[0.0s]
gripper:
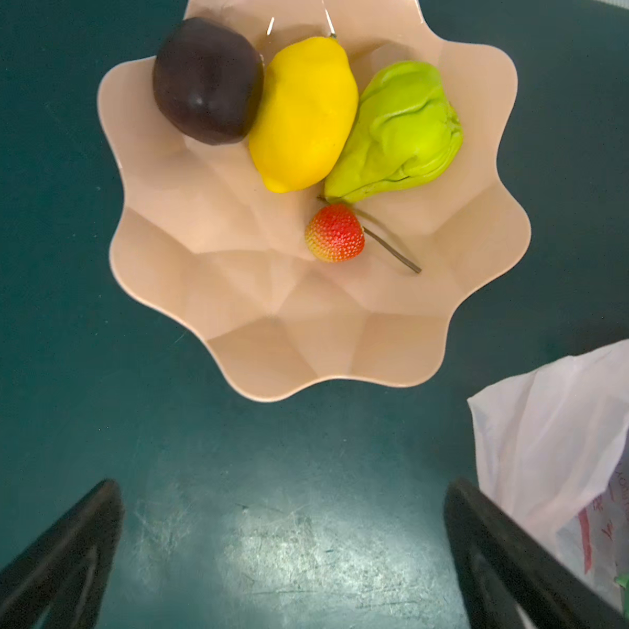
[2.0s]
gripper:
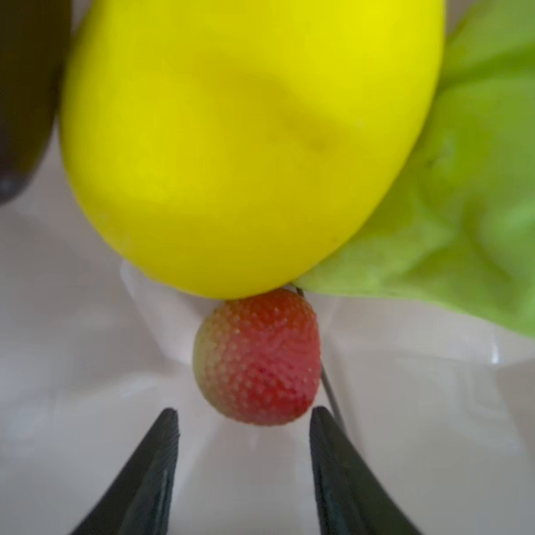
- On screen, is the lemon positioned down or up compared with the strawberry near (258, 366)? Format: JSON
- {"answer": "up"}
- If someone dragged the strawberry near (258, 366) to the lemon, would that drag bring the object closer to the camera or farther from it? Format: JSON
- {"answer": "closer"}
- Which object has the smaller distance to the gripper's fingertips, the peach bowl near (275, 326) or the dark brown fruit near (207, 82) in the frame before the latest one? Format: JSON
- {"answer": "peach bowl"}
